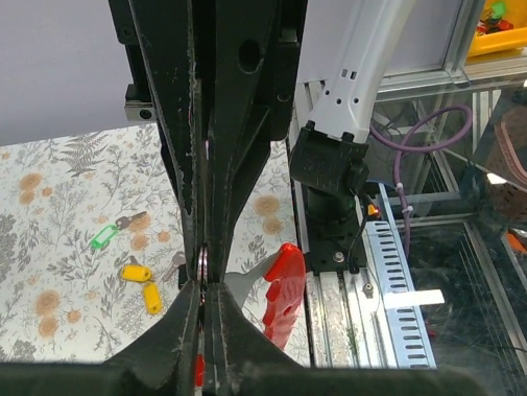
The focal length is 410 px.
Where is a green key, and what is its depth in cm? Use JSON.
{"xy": [110, 230], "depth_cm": 65.1}
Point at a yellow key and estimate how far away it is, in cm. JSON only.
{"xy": [133, 272], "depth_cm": 58.6}
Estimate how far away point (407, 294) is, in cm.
49.7
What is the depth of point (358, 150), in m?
0.461
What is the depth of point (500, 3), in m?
0.749
